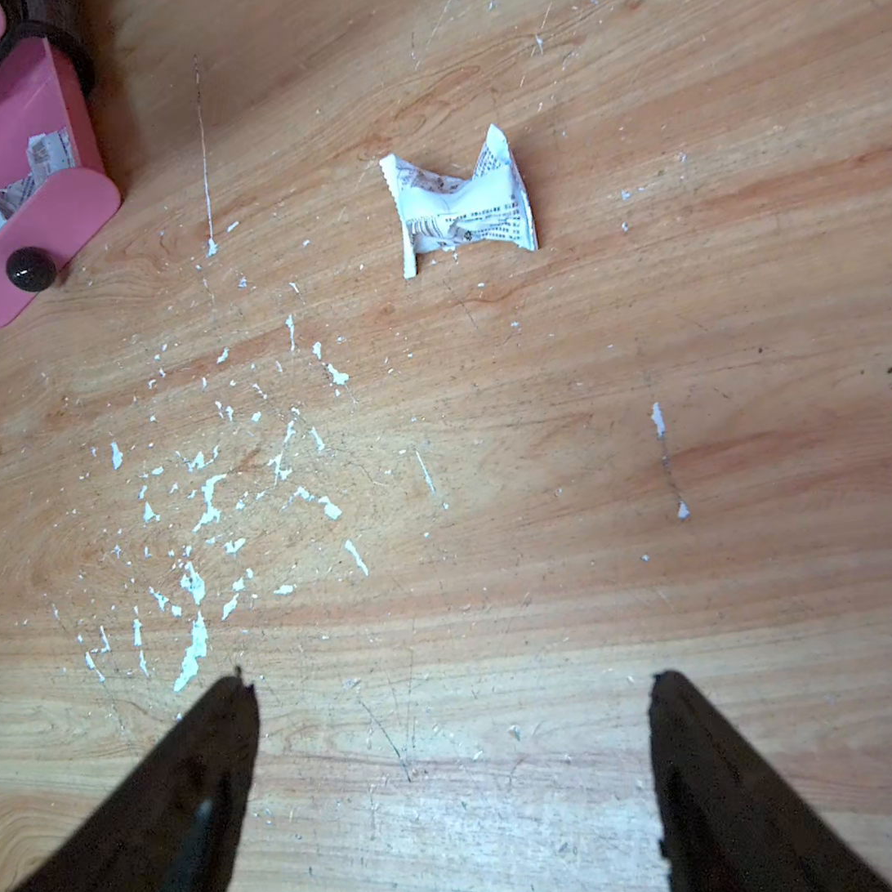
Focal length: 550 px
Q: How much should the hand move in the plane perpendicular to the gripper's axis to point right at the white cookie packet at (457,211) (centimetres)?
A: right: 0.2 cm, up: 4.6 cm
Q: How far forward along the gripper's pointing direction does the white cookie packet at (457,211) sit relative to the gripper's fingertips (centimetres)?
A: 19.1 cm
